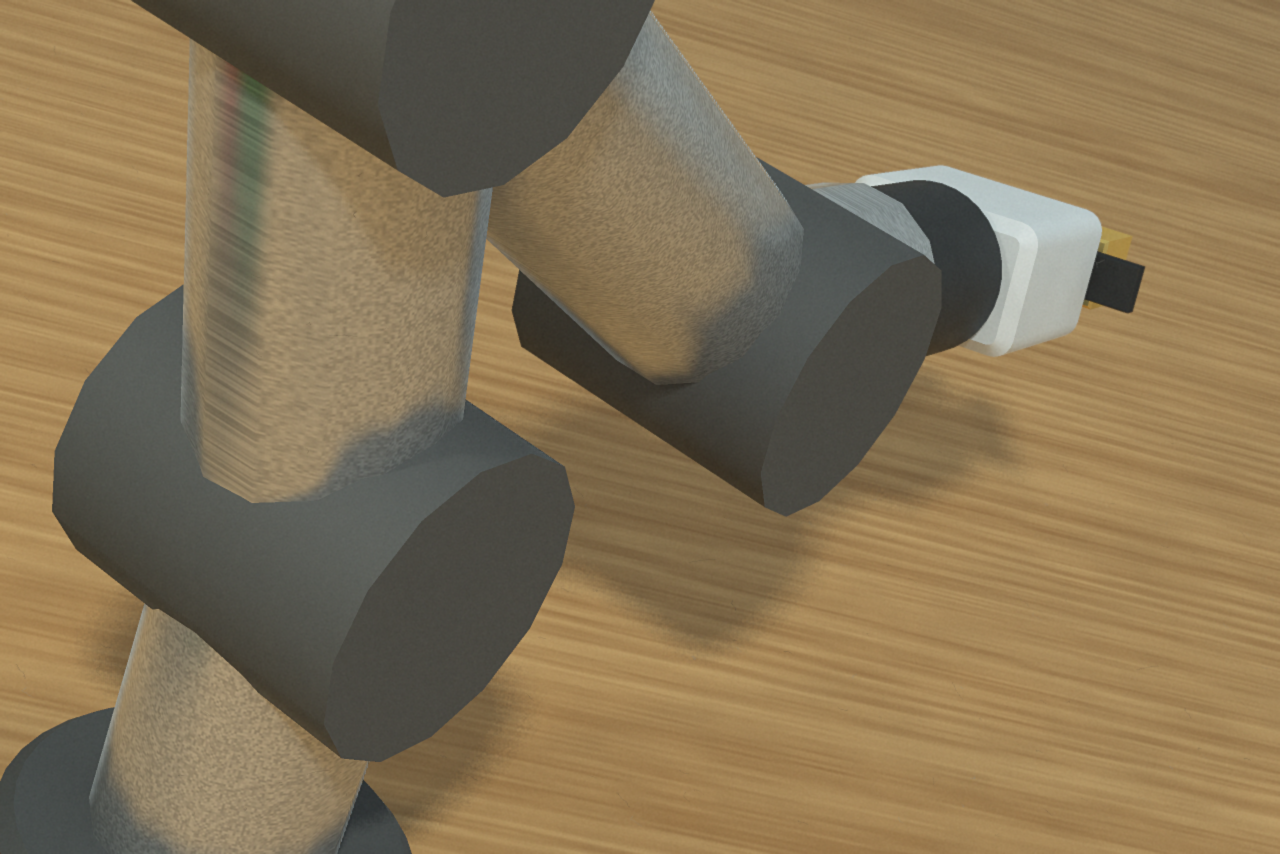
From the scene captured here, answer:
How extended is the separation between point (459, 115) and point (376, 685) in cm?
14.2

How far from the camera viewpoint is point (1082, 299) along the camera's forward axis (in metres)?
0.777

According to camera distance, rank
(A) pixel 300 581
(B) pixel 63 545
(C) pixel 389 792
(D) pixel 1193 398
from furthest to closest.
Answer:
(D) pixel 1193 398 → (B) pixel 63 545 → (C) pixel 389 792 → (A) pixel 300 581

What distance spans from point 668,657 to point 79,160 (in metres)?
0.344

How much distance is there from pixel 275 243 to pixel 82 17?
0.679 meters

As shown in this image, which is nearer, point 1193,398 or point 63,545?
point 63,545

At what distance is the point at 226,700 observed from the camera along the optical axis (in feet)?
1.694

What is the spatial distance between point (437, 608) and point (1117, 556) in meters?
0.504

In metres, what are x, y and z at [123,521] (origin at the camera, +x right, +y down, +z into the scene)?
(-0.111, 0.020, 0.507)

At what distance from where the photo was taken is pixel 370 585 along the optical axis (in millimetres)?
475

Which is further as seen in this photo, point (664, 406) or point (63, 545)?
point (63, 545)

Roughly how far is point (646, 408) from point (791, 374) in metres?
0.049

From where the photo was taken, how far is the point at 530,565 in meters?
0.529

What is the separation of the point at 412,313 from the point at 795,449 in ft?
0.567

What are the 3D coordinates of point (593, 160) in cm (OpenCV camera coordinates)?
(-0.9, -5.4, 48.2)

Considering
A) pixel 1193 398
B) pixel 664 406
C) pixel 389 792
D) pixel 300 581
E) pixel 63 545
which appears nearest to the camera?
pixel 300 581

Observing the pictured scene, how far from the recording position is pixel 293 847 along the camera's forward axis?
541 mm

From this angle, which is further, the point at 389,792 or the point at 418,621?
the point at 389,792

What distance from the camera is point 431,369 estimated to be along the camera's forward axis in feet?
1.559

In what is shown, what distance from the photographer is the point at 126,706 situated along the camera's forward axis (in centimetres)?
53.8

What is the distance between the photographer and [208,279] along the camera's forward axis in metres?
0.461

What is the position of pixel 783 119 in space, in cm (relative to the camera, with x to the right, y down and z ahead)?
(7.8, -16.7, 128.7)

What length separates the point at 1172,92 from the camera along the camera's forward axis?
161.5cm
